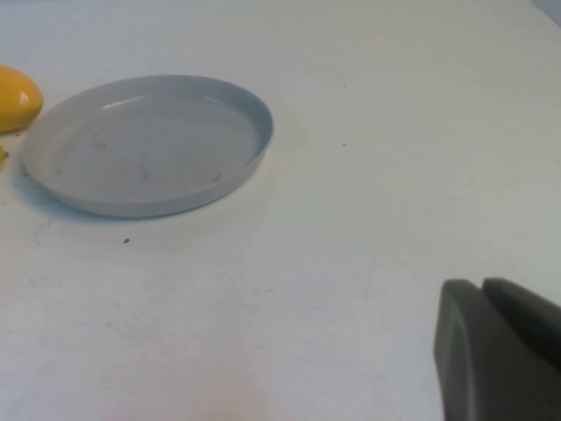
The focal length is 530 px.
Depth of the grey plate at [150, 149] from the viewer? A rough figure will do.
roughly 43 centimeters
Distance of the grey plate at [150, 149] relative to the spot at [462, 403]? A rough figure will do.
roughly 36 centimeters
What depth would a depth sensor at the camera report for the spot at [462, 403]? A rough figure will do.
roughly 10 centimeters
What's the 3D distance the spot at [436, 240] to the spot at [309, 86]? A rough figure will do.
roughly 23 centimeters
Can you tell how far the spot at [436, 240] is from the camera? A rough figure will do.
roughly 34 centimeters
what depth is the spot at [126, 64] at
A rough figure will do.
roughly 55 centimeters
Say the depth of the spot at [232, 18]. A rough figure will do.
roughly 65 centimeters
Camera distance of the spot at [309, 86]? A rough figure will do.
roughly 51 centimeters
